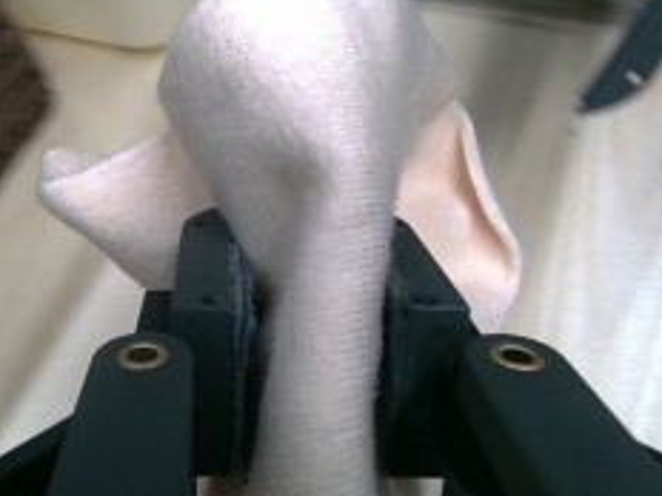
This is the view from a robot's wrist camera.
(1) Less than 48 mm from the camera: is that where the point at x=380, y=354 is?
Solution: no
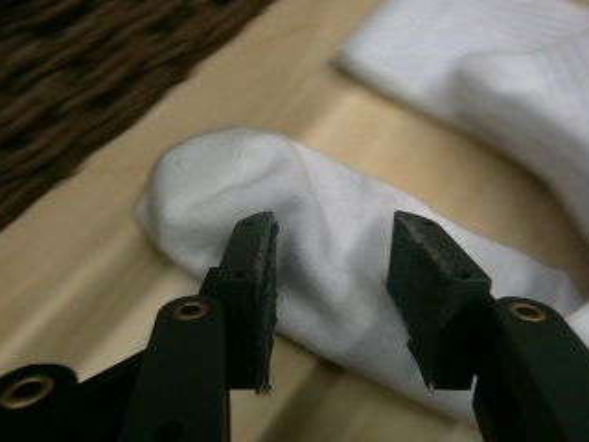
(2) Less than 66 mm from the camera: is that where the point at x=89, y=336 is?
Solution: no
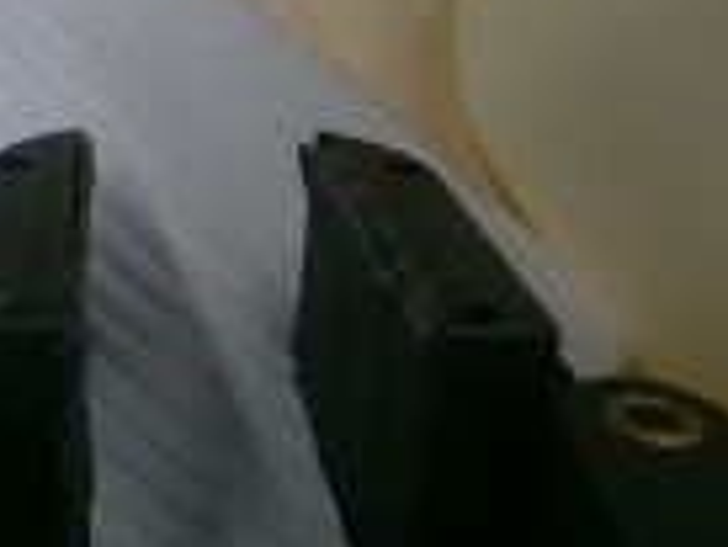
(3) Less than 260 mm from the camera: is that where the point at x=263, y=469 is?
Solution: yes
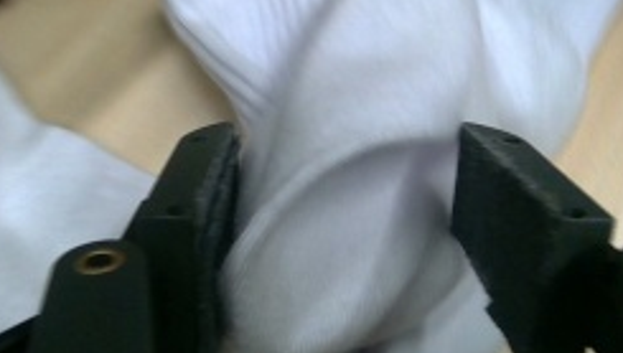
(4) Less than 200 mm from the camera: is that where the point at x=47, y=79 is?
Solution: yes
